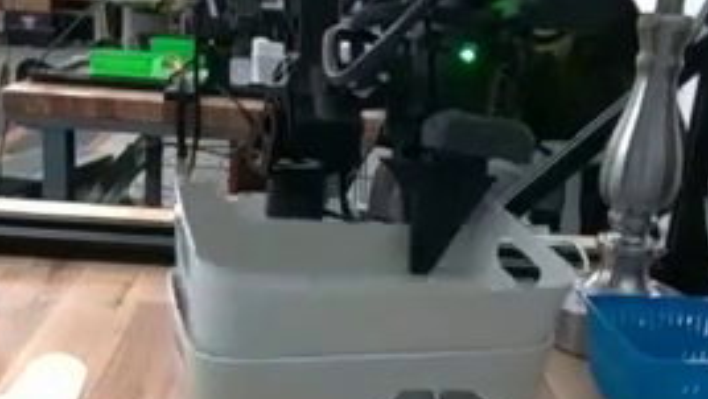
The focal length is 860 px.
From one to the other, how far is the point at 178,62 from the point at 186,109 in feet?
1.542

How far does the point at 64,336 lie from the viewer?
0.597m

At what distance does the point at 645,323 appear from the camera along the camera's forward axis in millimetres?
597

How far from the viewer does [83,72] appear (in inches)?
77.65

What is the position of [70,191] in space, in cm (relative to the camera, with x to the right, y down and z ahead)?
(-65.3, -1.4, 199.1)

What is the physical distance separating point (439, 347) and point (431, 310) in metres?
0.021

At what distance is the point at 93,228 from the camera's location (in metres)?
0.795

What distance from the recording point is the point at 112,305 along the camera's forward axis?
0.665 meters

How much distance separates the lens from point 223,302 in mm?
383

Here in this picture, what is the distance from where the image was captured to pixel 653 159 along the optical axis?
2.042ft

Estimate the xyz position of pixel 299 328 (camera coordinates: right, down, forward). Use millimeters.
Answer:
(-25, 61, 397)

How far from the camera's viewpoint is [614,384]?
544mm

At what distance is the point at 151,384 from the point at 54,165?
151.1cm

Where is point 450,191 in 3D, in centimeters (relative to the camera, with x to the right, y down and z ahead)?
(5.3, -0.3, 47.5)

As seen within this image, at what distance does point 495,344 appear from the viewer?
0.432 metres

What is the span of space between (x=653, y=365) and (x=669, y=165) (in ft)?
0.606

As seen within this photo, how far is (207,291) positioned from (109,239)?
42.0cm
